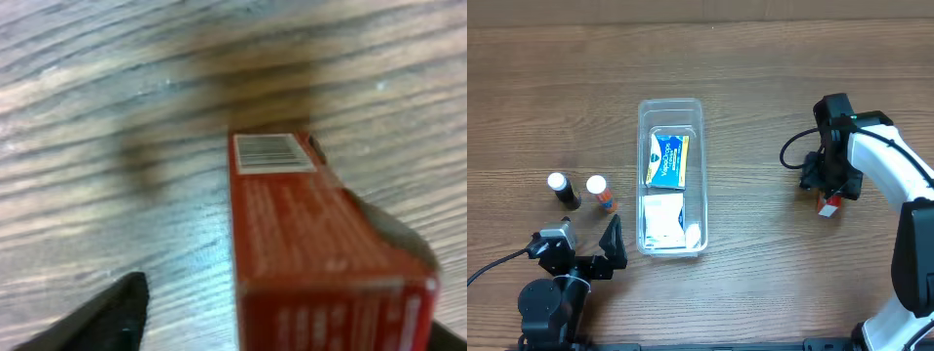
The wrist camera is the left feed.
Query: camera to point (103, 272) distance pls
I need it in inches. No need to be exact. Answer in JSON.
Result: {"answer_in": 5}
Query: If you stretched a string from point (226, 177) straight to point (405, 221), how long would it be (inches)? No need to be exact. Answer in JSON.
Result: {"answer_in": 3}
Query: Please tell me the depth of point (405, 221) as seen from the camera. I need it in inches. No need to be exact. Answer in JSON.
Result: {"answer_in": 5}
